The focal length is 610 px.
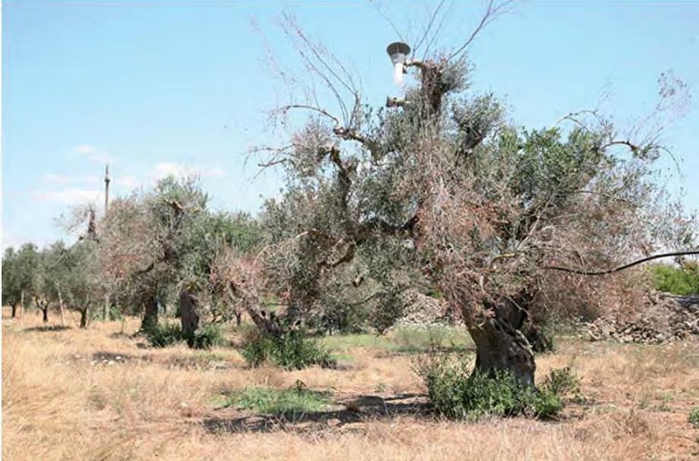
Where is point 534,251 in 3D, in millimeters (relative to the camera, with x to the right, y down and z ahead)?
(2603, 299, 8617)

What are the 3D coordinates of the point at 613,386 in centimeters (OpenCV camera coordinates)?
(589, 349, 1371)

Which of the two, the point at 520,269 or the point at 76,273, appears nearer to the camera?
the point at 520,269

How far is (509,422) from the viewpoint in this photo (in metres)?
8.33

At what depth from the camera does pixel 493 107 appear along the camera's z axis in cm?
1010

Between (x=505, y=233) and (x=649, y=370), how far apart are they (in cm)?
857

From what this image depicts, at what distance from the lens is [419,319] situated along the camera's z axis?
3256 cm

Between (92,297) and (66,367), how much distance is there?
20663mm

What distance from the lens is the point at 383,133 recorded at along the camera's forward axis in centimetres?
948

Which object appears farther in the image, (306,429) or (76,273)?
(76,273)

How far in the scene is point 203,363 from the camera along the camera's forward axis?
16469 millimetres

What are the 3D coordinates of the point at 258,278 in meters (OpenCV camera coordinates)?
(-1.48, 0.78, 9.98)

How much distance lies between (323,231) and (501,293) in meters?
2.95

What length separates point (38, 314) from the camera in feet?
148

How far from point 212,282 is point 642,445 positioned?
13.2m

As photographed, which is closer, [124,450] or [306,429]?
[124,450]

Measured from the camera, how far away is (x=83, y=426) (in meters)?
7.70

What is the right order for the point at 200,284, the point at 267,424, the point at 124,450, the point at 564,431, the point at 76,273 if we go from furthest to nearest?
the point at 76,273, the point at 200,284, the point at 267,424, the point at 564,431, the point at 124,450

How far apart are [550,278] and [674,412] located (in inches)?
137

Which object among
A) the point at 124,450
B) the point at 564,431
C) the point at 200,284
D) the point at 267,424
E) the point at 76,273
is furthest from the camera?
the point at 76,273

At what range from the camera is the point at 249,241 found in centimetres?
1992

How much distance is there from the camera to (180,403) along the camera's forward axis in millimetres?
10508

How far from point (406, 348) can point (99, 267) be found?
467 inches
